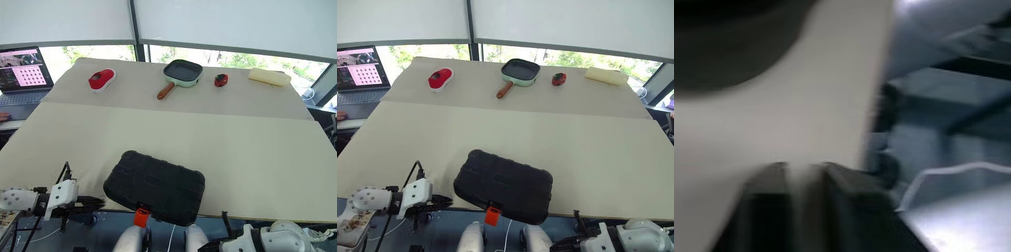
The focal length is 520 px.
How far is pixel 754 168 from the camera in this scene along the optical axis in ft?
0.336

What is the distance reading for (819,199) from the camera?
4.01 inches

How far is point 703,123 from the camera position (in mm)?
102

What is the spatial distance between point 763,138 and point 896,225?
0.038 metres

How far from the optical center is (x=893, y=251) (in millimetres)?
72

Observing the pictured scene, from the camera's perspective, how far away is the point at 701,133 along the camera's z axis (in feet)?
0.333

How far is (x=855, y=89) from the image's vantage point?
116 mm

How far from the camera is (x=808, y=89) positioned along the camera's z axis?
11.2 centimetres

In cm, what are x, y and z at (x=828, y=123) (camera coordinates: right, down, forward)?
(-0.3, 0.0, 11.0)

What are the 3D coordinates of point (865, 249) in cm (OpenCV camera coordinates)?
(0.3, 1.7, 7.1)

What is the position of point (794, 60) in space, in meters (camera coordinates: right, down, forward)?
(-0.011, -0.014, 0.113)

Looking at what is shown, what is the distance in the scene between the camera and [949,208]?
0.303 metres

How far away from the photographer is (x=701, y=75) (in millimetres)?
100
